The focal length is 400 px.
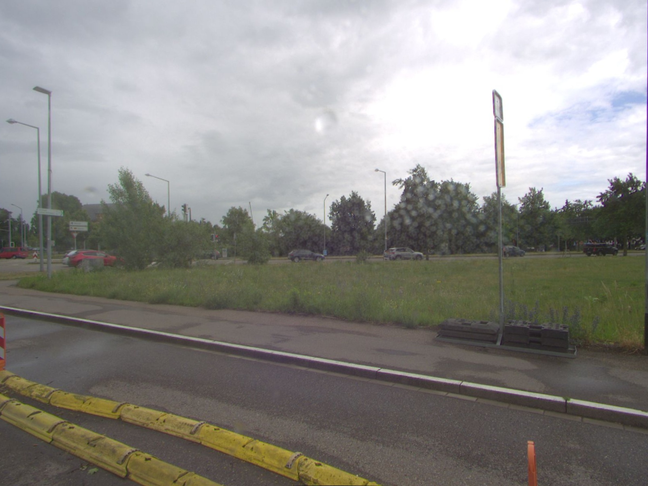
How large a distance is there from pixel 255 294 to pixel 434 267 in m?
20.8

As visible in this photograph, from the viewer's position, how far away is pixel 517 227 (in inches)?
3086

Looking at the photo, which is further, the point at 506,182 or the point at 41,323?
the point at 41,323

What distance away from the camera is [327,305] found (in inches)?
335

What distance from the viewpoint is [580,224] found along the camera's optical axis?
76.5 metres

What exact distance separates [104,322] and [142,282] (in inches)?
248

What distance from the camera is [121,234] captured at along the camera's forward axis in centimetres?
2315

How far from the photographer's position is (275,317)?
8.21 metres

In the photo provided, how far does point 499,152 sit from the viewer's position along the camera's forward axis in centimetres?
538

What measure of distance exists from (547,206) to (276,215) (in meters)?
53.2

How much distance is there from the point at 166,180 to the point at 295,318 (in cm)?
4733

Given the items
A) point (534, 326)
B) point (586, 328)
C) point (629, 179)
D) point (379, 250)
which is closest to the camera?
point (534, 326)

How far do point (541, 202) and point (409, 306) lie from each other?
81.4 meters

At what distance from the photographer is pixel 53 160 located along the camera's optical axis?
17.9 meters

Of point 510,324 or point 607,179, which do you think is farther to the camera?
point 607,179

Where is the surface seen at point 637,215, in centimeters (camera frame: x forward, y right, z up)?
(4982, 4017, 341)

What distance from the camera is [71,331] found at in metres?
7.87

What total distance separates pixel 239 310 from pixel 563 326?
258 inches

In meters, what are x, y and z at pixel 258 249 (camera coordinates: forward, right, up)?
(31.94, -5.22, -0.54)

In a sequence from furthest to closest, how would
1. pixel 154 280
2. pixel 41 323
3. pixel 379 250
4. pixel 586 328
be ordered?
pixel 379 250
pixel 154 280
pixel 41 323
pixel 586 328

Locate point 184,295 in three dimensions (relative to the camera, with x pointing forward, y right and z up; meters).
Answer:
(10.93, -3.79, -1.39)

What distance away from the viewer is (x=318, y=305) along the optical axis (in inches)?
337

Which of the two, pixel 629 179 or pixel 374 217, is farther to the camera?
pixel 374 217
